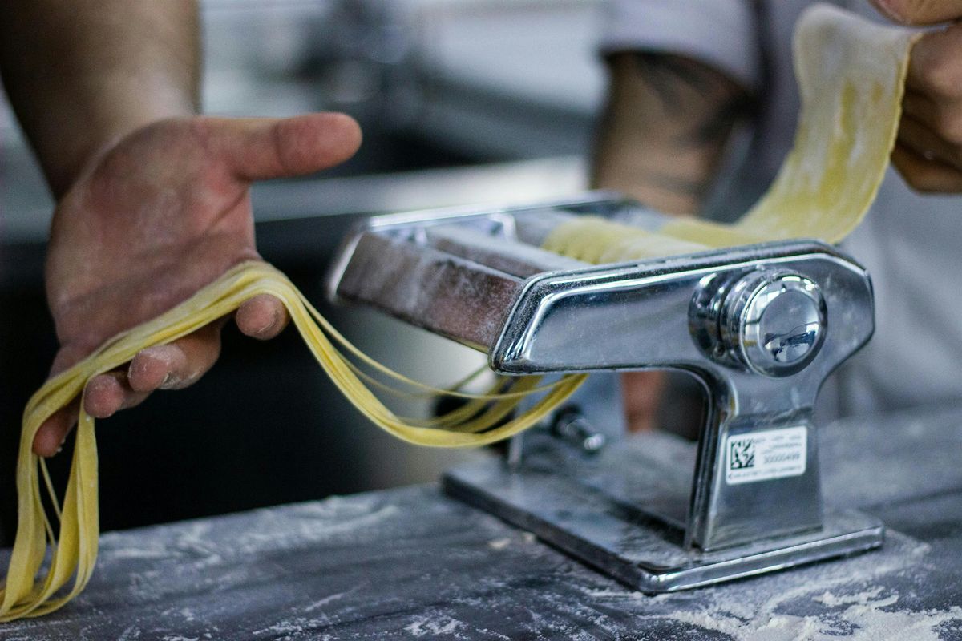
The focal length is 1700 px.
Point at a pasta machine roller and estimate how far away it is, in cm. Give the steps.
Position in the image: (640, 328)
Opposite edges: (356, 227), (883, 528)
Apparent size = √((883 − 356)² + (528 − 227)²) = 607 px
Real size ≈ 22.0 cm
Distance = focal length × real size / apparent size = 1700 × 22.0 / 607 = 61.6 cm
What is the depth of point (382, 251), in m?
0.664
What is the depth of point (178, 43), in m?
0.782
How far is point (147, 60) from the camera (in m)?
0.760
